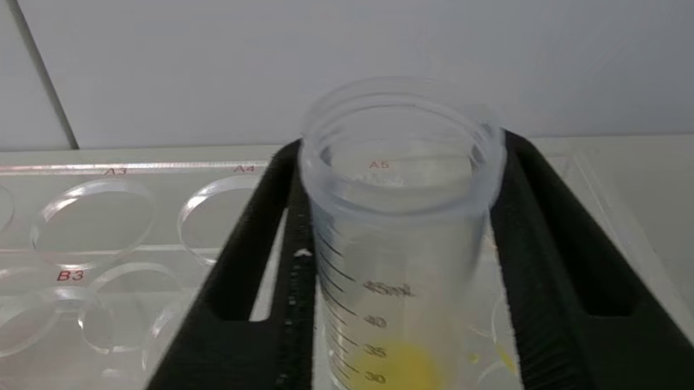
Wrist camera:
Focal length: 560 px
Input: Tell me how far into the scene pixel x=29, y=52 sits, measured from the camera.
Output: 24.1 cm
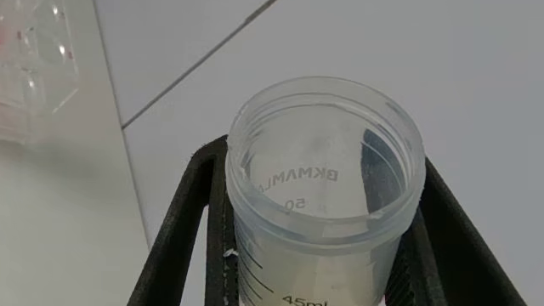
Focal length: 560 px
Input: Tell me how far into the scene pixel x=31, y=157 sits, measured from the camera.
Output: 39.3 cm
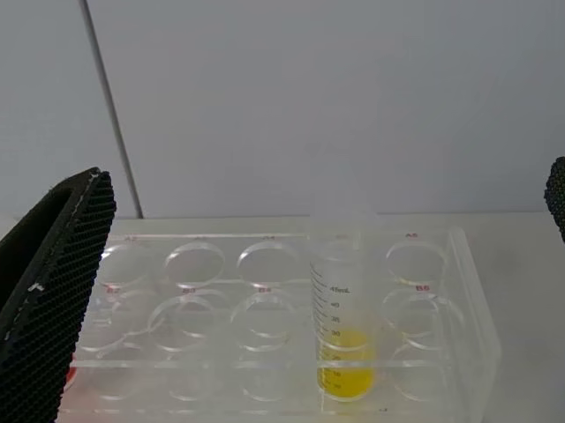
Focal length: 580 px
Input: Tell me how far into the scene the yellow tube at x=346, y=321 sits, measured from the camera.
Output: 24.1 cm
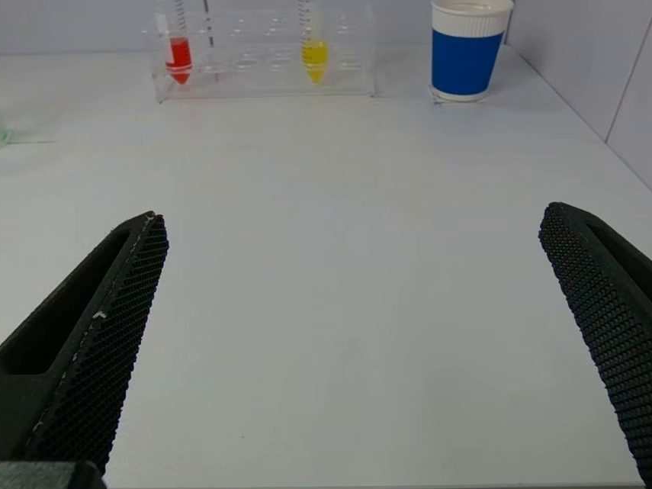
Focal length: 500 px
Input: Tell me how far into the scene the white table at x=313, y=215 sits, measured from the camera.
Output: 35.9 cm
